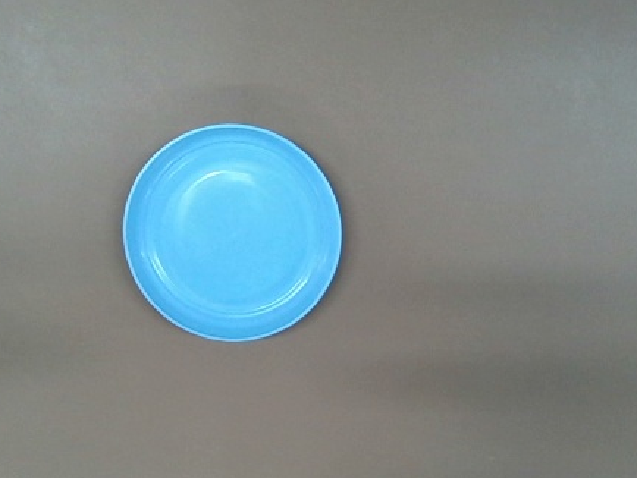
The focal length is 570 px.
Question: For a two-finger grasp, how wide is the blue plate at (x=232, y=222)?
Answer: About 0.20 m across.

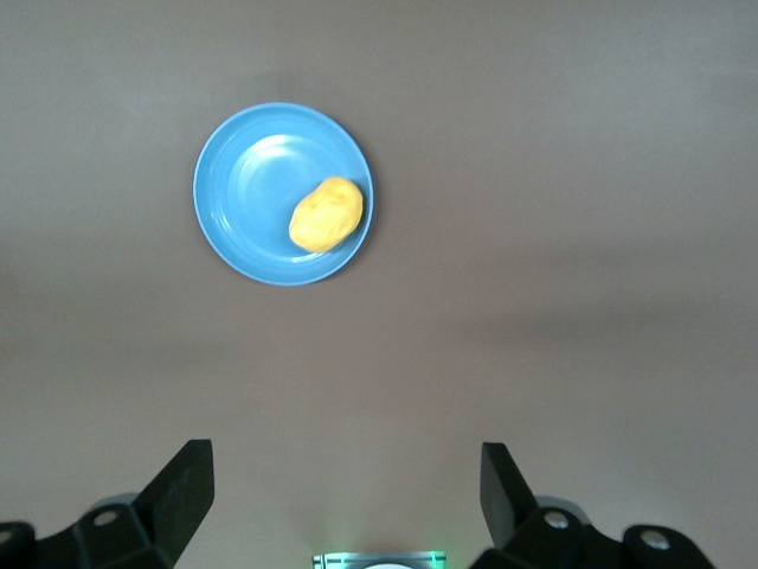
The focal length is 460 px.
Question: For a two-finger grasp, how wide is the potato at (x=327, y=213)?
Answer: About 0.06 m across.

